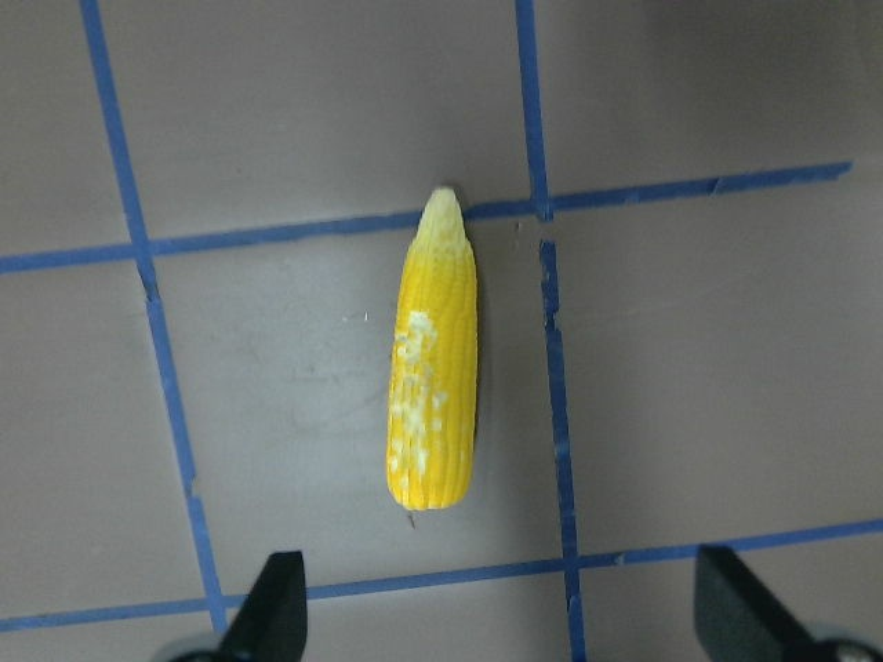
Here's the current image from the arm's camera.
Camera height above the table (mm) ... 382
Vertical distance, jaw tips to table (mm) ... 240
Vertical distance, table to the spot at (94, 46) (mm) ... 0
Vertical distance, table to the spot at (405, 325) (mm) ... 38
